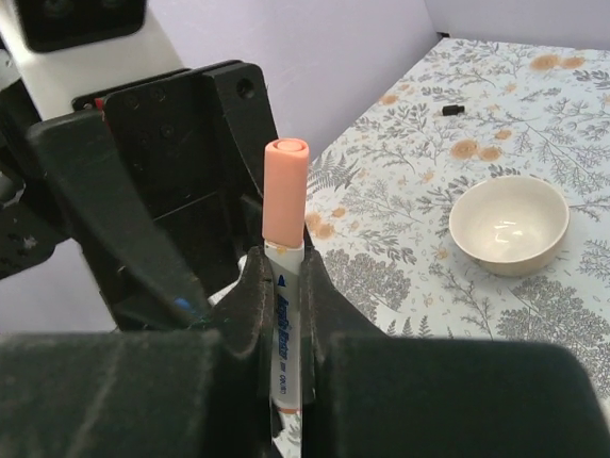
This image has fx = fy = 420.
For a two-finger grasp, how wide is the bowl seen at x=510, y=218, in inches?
4.6 in
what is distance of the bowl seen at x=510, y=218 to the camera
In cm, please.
48.4 cm
